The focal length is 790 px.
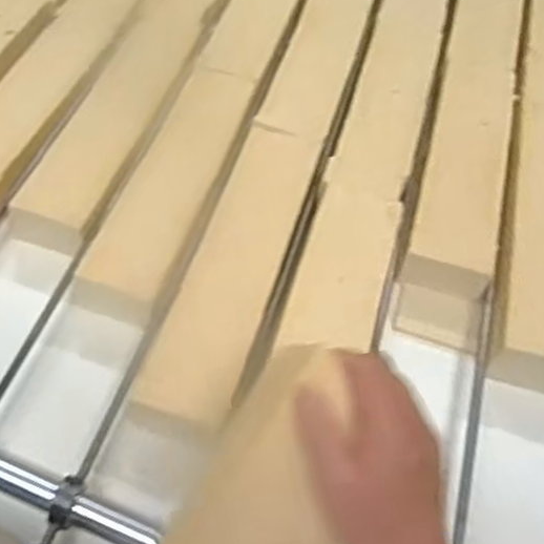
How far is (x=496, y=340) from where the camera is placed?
0.719 m

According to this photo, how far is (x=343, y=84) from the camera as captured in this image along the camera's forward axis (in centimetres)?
87.4

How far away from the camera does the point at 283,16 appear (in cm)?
93.4

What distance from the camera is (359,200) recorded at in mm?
773

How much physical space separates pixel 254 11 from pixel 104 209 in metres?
0.353

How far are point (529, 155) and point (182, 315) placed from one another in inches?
16.01

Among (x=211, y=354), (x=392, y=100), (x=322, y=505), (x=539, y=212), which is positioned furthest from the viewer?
(x=392, y=100)

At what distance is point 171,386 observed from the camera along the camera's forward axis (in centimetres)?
63.5

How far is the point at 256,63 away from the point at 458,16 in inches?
10.77

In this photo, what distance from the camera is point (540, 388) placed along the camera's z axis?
722mm

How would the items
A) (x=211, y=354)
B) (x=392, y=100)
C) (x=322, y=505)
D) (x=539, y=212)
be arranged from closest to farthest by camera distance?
1. (x=322, y=505)
2. (x=211, y=354)
3. (x=539, y=212)
4. (x=392, y=100)

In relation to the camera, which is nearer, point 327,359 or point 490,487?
point 327,359

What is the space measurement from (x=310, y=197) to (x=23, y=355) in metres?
0.308

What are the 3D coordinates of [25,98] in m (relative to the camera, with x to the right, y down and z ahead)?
(-0.264, -0.186, 0.809)

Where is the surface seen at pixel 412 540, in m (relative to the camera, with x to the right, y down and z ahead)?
(0.076, 0.148, 0.471)

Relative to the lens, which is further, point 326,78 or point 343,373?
point 326,78

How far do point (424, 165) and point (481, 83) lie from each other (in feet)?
0.512

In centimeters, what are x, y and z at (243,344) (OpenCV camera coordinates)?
(-2.5, 6.0, 66.6)

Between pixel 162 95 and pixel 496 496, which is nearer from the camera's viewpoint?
pixel 496 496

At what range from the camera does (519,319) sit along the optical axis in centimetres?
72.1

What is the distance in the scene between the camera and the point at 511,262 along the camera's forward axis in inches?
29.80

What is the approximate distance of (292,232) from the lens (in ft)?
2.439

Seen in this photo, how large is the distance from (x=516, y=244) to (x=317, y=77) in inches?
10.99
